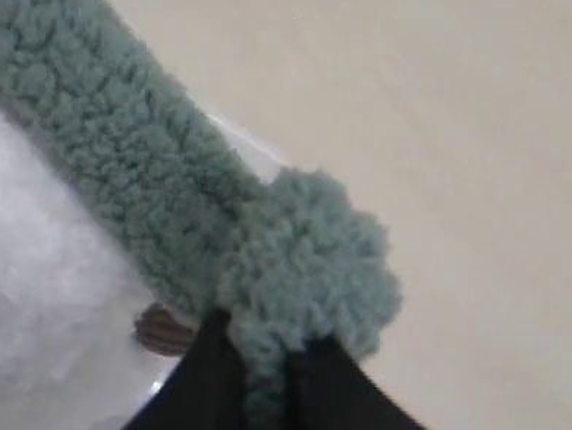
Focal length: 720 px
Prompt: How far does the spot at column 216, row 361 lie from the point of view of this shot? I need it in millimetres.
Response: The spot at column 216, row 361 sits about 95 millimetres away.

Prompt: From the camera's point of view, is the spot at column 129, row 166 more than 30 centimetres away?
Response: No

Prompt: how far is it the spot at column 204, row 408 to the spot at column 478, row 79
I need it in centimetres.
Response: Somewhere around 34.1 centimetres.

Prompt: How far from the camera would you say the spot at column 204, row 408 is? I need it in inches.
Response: The camera is 3.3 inches from the spot at column 204, row 408.

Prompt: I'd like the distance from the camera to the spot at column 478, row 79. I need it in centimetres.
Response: Approximately 39.2 centimetres.

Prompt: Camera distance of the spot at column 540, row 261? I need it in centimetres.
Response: 37.5 centimetres.

